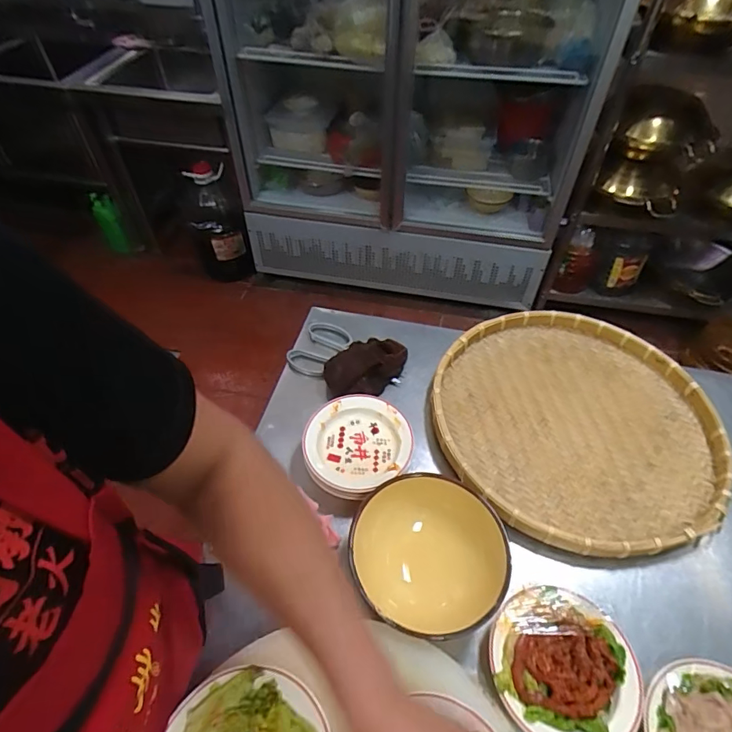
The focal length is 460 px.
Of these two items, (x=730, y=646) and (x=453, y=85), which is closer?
(x=730, y=646)

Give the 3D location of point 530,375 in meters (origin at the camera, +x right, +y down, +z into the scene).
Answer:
(0.284, 0.017, 0.796)

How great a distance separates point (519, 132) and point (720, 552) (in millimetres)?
1379

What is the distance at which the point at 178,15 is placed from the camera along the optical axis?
0.998 metres

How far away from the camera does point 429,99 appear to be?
1457 millimetres

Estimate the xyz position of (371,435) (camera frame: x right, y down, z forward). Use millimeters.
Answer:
(8, 102, 681)

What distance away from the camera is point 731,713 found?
467mm

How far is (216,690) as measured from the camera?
0.417 m

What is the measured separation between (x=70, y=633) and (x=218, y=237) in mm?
1585

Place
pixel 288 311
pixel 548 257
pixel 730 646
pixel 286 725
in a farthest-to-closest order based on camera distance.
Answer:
pixel 288 311 → pixel 548 257 → pixel 730 646 → pixel 286 725

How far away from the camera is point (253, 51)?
1057 mm

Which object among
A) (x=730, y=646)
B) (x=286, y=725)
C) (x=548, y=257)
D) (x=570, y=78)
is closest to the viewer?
(x=286, y=725)

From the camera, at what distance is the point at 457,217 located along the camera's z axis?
167.0 centimetres

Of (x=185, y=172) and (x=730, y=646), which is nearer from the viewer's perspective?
(x=730, y=646)

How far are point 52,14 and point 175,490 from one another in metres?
1.010

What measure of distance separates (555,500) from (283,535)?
0.443 meters

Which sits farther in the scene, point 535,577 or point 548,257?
point 548,257

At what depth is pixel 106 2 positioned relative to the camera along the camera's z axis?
95.7 cm

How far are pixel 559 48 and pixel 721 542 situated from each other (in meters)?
1.276

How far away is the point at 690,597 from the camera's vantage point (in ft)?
1.867

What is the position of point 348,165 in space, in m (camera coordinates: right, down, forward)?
(-0.056, -0.654, 1.500)

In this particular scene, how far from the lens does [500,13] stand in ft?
3.987

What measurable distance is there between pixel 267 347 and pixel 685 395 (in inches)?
55.30
